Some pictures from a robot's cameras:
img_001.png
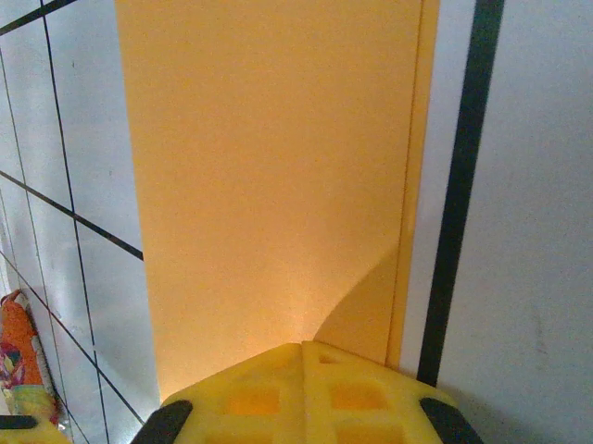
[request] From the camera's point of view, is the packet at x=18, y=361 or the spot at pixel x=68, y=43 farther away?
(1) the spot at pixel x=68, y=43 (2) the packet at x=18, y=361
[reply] 2
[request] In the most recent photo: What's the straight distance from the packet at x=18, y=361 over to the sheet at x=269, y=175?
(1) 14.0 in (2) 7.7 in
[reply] 1
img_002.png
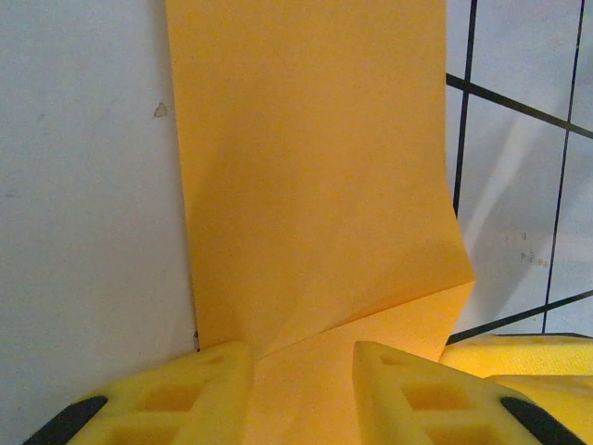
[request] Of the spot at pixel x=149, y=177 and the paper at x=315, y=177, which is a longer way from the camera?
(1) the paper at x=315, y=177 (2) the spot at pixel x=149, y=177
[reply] 1
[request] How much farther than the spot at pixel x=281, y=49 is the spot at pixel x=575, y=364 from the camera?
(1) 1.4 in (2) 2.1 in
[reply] 1
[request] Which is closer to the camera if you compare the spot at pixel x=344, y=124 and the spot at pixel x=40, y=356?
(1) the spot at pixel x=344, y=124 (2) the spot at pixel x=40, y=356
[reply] 2
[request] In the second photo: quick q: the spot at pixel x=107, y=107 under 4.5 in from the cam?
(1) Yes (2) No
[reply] 1
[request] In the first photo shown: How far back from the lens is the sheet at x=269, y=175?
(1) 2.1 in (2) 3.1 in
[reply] 2
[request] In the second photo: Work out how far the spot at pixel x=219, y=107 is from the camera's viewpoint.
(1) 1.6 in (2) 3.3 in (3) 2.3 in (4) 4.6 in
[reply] 2
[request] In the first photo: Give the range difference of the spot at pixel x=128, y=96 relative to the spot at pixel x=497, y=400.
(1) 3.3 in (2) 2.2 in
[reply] 2
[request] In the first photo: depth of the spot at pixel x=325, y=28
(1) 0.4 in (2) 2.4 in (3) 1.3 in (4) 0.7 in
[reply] 2
